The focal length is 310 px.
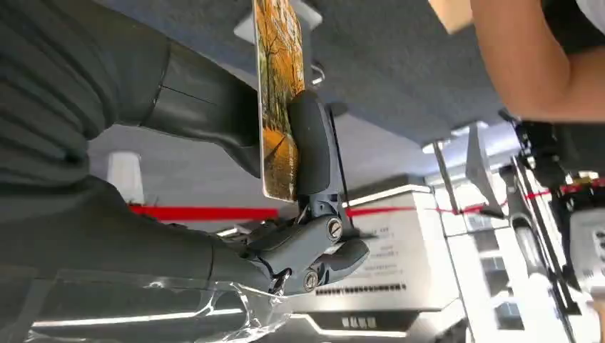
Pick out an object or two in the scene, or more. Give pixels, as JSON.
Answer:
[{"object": "thin autumn-coloured picture card", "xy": [278, 106]}]

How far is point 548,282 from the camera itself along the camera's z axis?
147.2cm

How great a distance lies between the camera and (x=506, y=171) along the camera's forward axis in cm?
166.5

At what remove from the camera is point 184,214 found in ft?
3.535

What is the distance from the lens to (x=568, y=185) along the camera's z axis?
4.812ft

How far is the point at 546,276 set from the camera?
1477 millimetres
